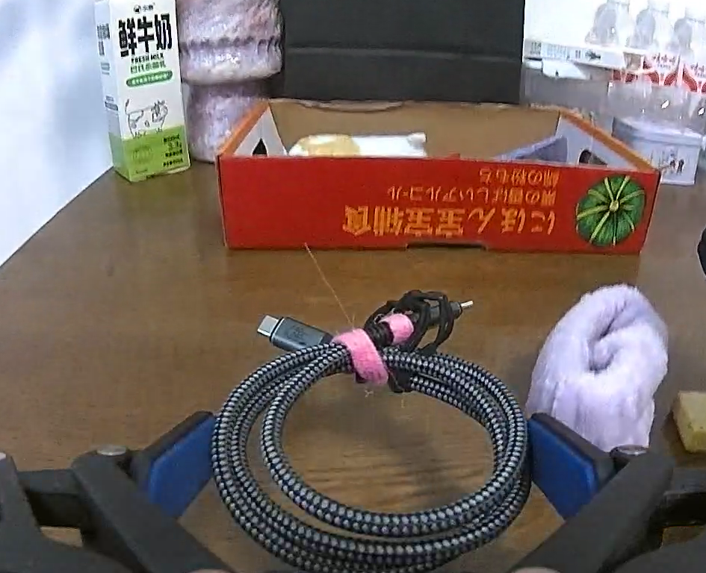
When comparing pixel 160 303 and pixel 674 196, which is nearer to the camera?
pixel 160 303

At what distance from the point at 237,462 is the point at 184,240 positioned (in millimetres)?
313

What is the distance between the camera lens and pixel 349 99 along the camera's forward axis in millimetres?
565

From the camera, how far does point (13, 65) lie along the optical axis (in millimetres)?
636

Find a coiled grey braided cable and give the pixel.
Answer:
(377, 534)

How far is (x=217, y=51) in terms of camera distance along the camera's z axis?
52.7 centimetres

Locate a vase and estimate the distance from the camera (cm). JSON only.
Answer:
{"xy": [228, 27], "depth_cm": 51.5}

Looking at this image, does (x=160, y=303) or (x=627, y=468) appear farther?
(x=160, y=303)

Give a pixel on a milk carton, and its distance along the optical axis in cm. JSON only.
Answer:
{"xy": [143, 86], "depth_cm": 51.2}

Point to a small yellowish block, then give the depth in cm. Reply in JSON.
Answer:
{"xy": [700, 420], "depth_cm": 21.6}

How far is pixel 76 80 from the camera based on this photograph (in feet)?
2.14

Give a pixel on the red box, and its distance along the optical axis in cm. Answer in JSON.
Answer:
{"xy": [437, 213], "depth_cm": 38.1}

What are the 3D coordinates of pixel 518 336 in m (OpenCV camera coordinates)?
(0.093, 0.028, 0.303)

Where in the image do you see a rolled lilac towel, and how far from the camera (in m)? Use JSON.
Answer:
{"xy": [601, 377], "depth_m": 0.184}

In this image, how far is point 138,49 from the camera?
0.49 m

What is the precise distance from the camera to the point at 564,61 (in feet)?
1.77

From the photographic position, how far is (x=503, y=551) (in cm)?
18.0

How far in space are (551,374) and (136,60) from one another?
19.41 inches

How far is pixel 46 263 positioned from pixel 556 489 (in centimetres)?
39.7

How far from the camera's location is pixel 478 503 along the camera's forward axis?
4.59 inches

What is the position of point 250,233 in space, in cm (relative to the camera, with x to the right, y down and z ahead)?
(-7.3, -3.7, 39.1)

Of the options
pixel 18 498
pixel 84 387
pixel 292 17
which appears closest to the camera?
pixel 18 498
